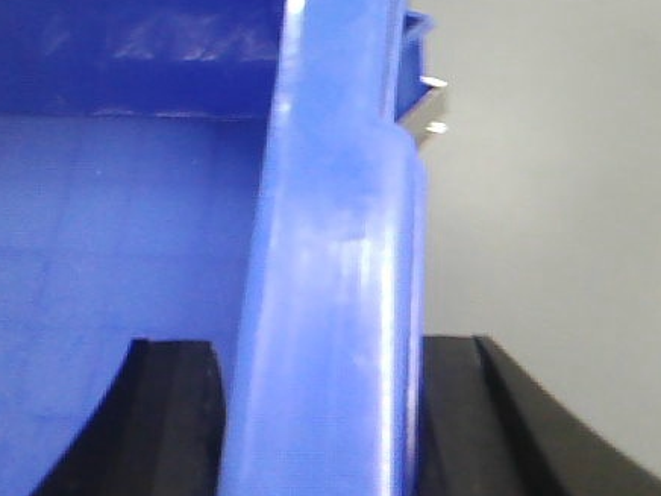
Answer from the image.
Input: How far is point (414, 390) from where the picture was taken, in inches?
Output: Point (414, 390) sits about 4.1 inches away.
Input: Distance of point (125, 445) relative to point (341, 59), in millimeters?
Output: Best guess: 55 millimeters.
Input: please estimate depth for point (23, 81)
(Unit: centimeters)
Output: The depth is 28.6 centimeters.
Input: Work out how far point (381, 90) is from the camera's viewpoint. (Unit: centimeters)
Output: Depth: 11.5 centimeters.
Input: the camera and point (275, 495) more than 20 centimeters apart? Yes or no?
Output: no
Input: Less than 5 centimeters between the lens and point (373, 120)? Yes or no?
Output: no
